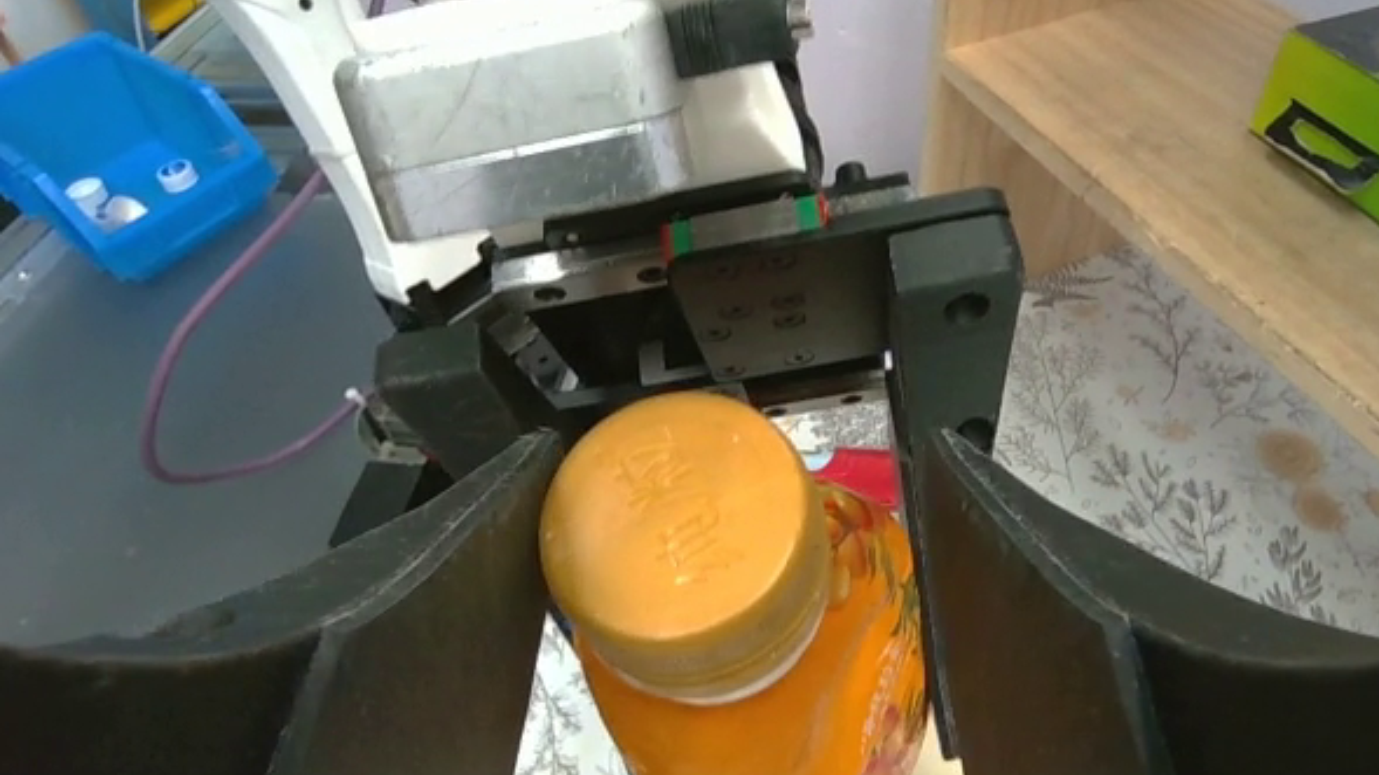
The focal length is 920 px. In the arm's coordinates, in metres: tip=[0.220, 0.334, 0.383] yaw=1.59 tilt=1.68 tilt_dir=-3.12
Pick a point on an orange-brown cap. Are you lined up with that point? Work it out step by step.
Orange-brown cap: at (684, 535)
Going straight down, the gripper lands at: (741, 451)
Gap right in the picture ≈ -0.006 m
Gap up in the picture ≈ -0.025 m
Picture right, in the arm's axes = (cos(yaw), sin(yaw)) = (cos(1.59), sin(1.59)) = (-0.019, 1.000)
Picture up, in the arm's axes = (-sin(yaw), cos(yaw)) = (-1.000, -0.019)
Move = gap right · picture right + gap up · picture up = -0.006 · (-0.019, 1.000) + (-0.025) · (-1.000, -0.019) = (0.025, -0.006) m
New position = tip + move = (0.220, 0.334) + (0.025, -0.006) = (0.245, 0.328) m
Distance to move = √(0.025² + (-0.006)²) = 0.026 m
Lined up (within 0.02 m)? 0.026 ≥ 0.02, so no
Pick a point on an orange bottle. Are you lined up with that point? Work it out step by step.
Orange bottle: at (736, 593)
Going straight down, the gripper lands at: (741, 451)
Gap right in the picture ≈ 0.000 m
Gap up in the picture ≈ -0.033 m
Picture right, in the arm's axes = (cos(yaw), sin(yaw)) = (cos(1.59), sin(1.59)) = (-0.019, 1.000)
Picture up, in the arm's axes = (-sin(yaw), cos(yaw)) = (-1.000, -0.019)
Move = gap right · picture right + gap up · picture up = 0.000 · (-0.019, 1.000) + (-0.033) · (-1.000, -0.019) = (0.033, 0.001) m
New position = tip + move = (0.220, 0.334) + (0.033, 0.001) = (0.253, 0.335) m
Distance to move = √(0.033² + 0.001²) = 0.033 m
Lined up (within 0.02 m)? 0.033 ≥ 0.02, so no
